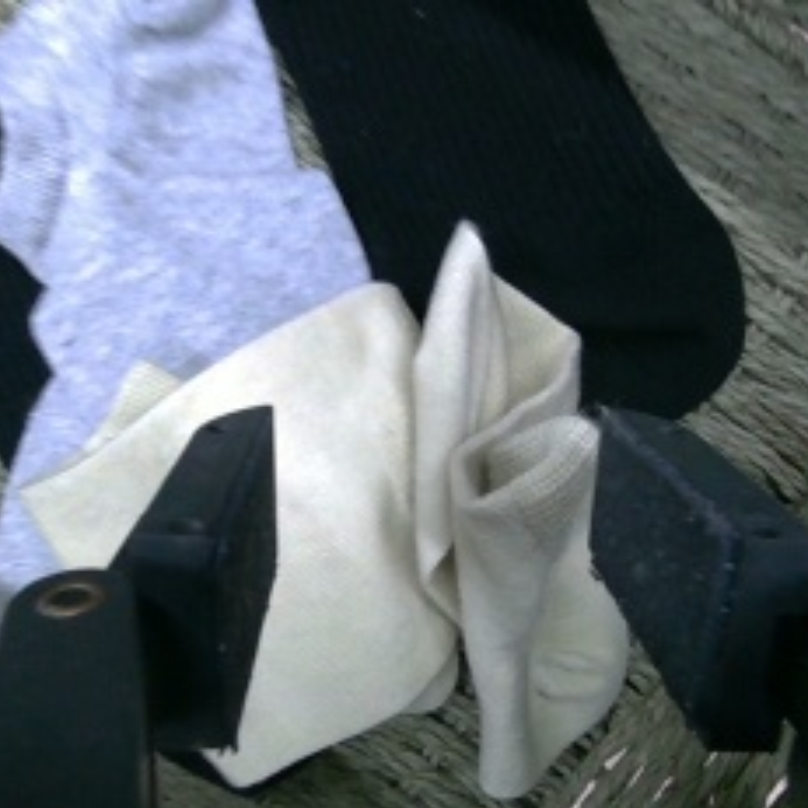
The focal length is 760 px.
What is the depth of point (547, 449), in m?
0.14
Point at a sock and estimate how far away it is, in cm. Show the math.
Pixel: (480, 127)
Endpoints: (372, 268), (635, 108)
Apparent size = sqrt((635 - 372)**2 + (268 - 108)**2) = 308 px
Real size ~ 7.3 cm
Distance from the camera = focal length * real size / apparent size = 760 * 7.3 / 308 = 18.0 cm
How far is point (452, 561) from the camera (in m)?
0.15
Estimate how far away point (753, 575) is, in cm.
6.9
